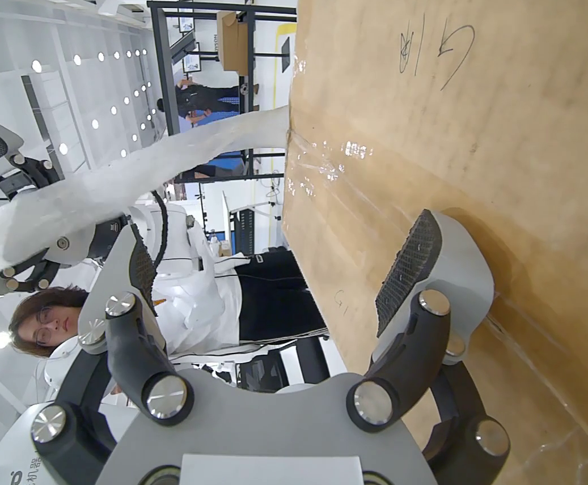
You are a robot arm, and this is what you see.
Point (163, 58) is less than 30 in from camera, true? No
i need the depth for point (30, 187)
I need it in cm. 21 cm
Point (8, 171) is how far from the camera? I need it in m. 0.20 m
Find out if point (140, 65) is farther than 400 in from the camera No
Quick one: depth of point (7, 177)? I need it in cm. 20 cm
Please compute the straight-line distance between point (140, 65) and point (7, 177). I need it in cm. 693 cm
